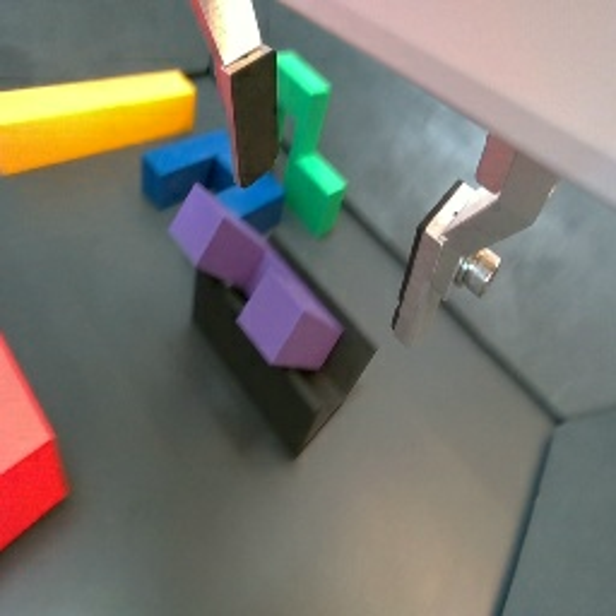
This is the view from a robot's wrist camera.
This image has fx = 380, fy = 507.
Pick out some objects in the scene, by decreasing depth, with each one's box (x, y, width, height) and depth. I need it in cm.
green block: [284, 152, 62, 84], 39.2 cm
green block: [277, 51, 55, 105], 36.4 cm
blue block: [217, 173, 67, 60], 36.1 cm
blue block: [142, 130, 91, 79], 34.6 cm
yellow block: [0, 70, 195, 103], 33.0 cm
black rectangular holder: [192, 255, 183, 202], 24.3 cm
purple block: [168, 185, 102, 106], 23.6 cm
purple block: [238, 253, 104, 118], 21.2 cm
red block: [0, 337, 67, 214], 17.9 cm
red block: [476, 135, 39, 57], 9.4 cm

